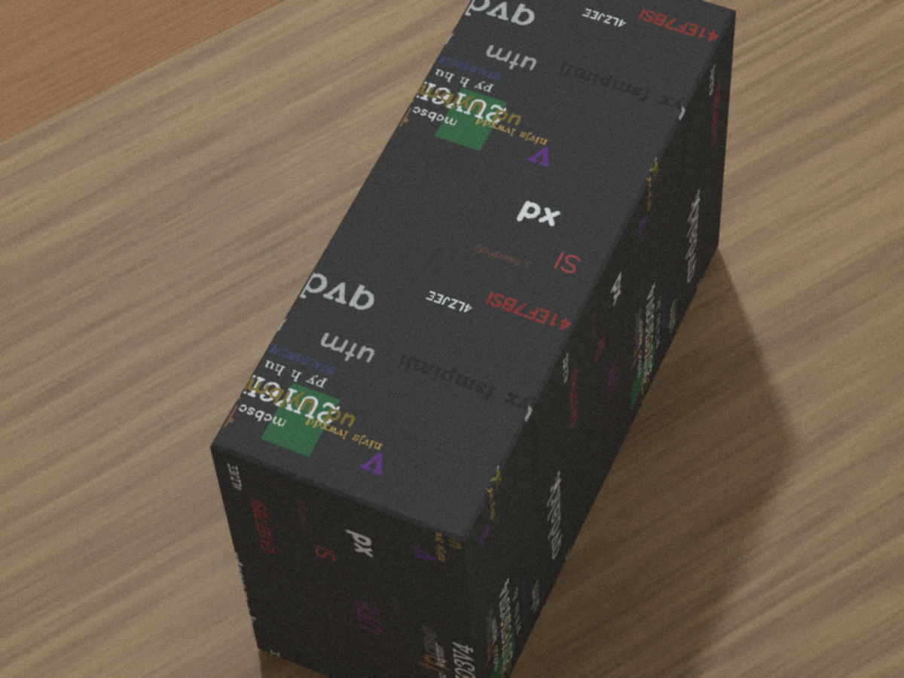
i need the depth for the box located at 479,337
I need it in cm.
55.8 centimeters.
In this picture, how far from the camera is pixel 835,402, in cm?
66.0 centimeters.
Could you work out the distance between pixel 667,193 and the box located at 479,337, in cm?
7.4 centimeters.
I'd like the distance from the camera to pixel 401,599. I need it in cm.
56.7 centimeters.
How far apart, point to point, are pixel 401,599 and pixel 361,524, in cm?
3.0 centimeters.
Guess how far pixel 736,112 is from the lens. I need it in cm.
71.5 centimeters.
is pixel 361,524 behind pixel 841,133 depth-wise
No.
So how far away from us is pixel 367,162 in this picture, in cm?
71.1 centimeters.
